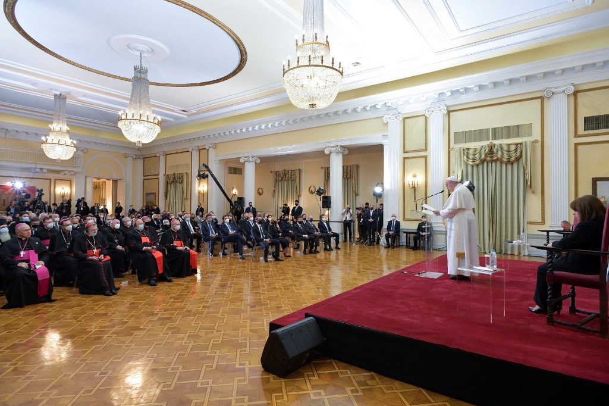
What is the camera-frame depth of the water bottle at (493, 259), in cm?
388.9
